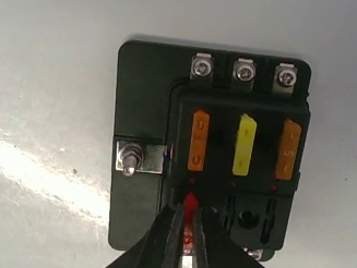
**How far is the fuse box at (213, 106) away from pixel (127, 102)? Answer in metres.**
0.034 m.

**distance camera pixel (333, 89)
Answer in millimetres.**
162 mm.

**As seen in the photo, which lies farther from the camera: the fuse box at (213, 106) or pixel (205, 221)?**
The fuse box at (213, 106).

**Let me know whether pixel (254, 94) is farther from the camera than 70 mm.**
Yes.

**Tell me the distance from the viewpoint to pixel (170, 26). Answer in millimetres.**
157 mm.

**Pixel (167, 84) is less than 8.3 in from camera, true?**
Yes.

